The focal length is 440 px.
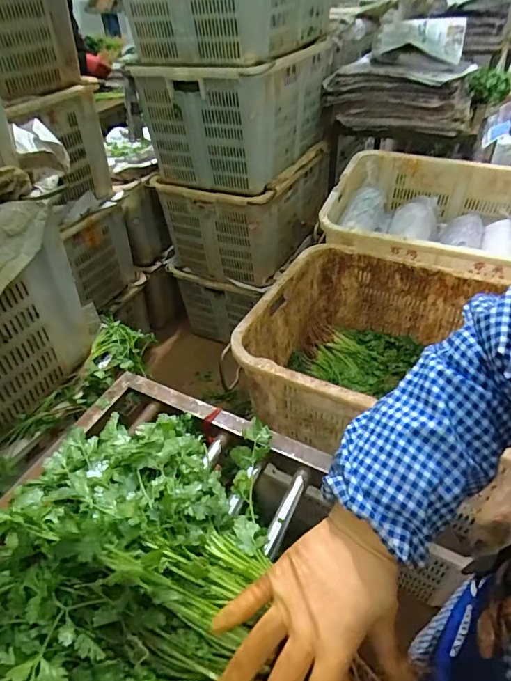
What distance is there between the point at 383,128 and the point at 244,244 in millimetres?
714

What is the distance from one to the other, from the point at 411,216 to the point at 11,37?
1159 millimetres

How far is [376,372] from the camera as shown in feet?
3.686

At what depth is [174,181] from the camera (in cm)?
148.9

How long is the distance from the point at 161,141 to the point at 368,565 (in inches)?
55.28

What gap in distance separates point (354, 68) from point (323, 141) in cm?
31.4

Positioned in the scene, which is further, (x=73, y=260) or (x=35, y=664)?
(x=73, y=260)

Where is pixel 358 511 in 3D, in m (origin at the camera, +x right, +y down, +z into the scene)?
(0.080, 0.132, 0.338)

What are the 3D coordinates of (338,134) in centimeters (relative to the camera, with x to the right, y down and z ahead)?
(35.0, -86.5, 183.7)

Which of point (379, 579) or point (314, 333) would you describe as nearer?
point (379, 579)

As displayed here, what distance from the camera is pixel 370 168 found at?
56.71 inches

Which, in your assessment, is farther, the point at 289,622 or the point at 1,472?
the point at 1,472

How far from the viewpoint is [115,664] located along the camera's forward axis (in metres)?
0.353

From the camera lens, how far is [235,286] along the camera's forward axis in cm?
166.1

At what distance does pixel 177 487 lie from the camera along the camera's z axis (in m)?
0.464

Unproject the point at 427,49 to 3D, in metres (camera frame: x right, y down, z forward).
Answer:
(0.588, -0.994, 1.490)

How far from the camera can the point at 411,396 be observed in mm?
378

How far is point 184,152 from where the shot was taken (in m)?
1.404

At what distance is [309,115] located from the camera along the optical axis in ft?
5.240

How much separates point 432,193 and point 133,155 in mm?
1254

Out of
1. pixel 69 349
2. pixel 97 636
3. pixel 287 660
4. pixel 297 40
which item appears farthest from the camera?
pixel 297 40

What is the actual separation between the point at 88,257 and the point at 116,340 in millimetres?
707

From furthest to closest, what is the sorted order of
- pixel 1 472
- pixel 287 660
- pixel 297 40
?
1. pixel 297 40
2. pixel 1 472
3. pixel 287 660
